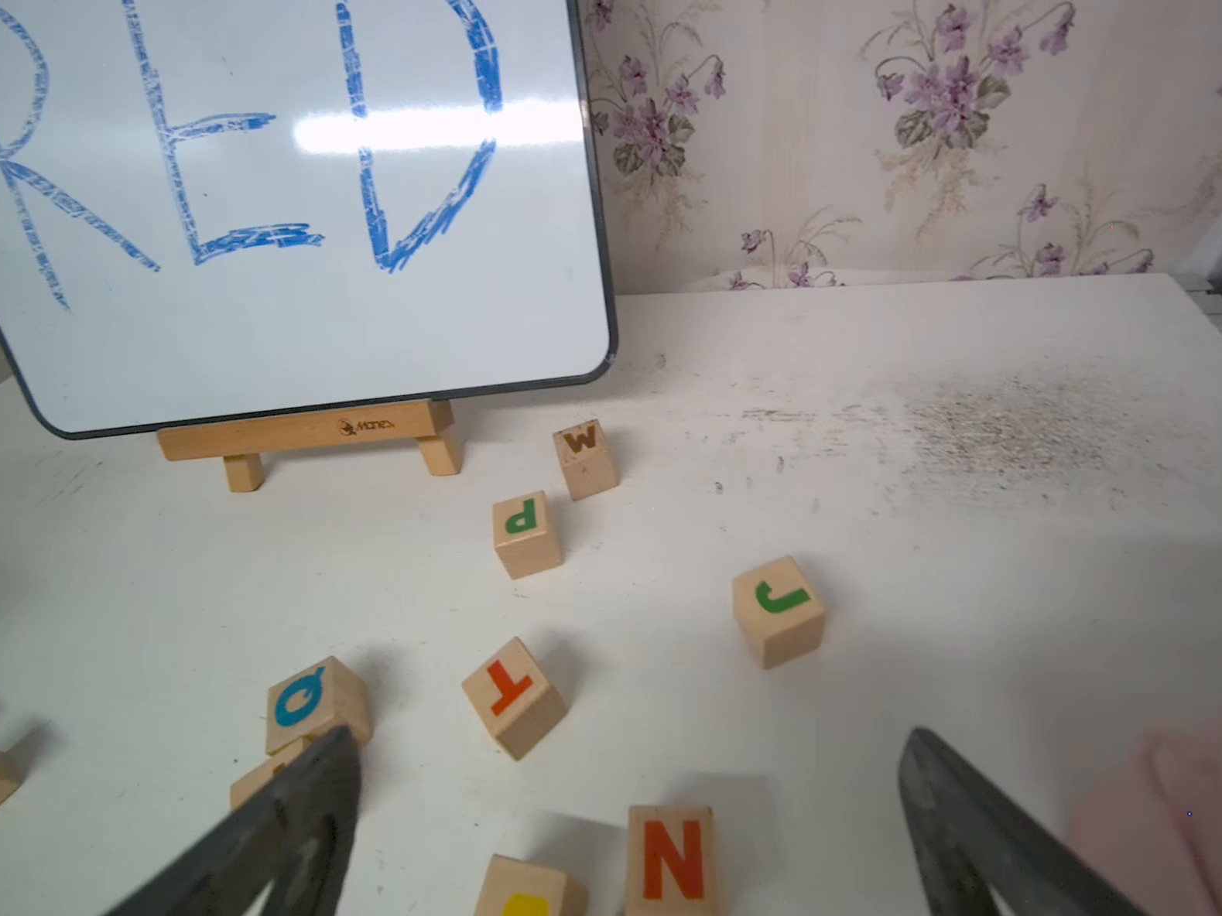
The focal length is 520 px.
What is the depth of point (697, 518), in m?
0.29
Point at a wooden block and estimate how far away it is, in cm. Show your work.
Position in the image: (517, 701)
Endpoints: (485, 661), (543, 737)
Apparent span = √((543 - 485)² + (737 - 661)²) = 96 px
Actual span ≈ 3.9 cm
Distance = focal length × actual span / apparent span = 520 × 3.9 / 96 = 21.1 cm
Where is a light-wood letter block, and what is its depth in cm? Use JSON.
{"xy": [321, 698], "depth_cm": 22.6}
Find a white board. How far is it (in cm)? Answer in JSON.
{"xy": [269, 207], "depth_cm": 30.0}
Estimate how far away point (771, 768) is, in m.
0.21
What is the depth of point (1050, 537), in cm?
25.2
